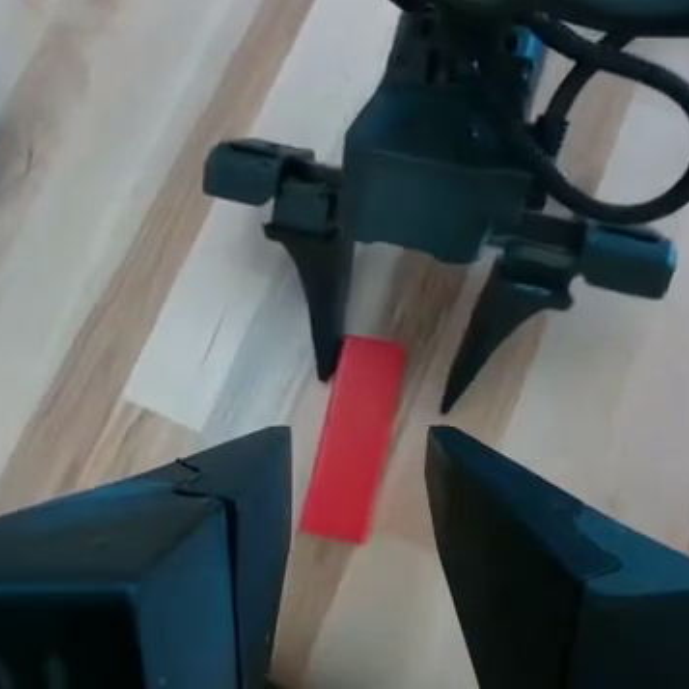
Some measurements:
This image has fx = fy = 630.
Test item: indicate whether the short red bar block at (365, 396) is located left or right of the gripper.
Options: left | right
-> right
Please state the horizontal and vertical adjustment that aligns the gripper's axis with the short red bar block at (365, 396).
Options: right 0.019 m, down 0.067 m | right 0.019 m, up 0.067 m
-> right 0.019 m, down 0.067 m
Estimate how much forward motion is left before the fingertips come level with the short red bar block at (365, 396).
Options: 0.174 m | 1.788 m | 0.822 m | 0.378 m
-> 0.174 m
